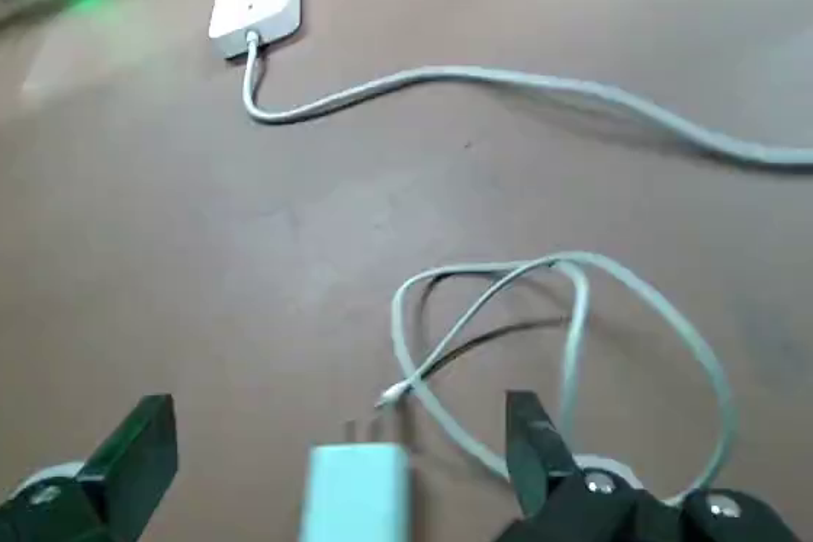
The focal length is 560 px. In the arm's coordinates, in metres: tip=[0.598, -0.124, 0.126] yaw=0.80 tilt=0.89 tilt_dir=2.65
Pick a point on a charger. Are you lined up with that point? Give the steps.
Charger: at (357, 488)
Where the gripper would land, going straight down: (452, 505)
Gap right in the image ≈ -0.035 m
Gap up in the image ≈ 0.003 m
Image right, in the arm's axes = (cos(yaw), sin(yaw)) = (cos(0.80), sin(0.80)) = (0.697, 0.717)
Image up, in the arm's axes = (-sin(yaw), cos(yaw)) = (-0.717, 0.697)
Move = gap right · image right + gap up · image up = -0.035 · (0.697, 0.717) + 0.003 · (-0.717, 0.697) = (-0.027, -0.023) m
New position = tip + move = (0.598, -0.124) + (-0.027, -0.023) = (0.571, -0.147) m
Distance to move = √((-0.027)² + (-0.023)²) = 0.035 m
Lined up (within 0.02 m)? 0.035 ≥ 0.02, so no
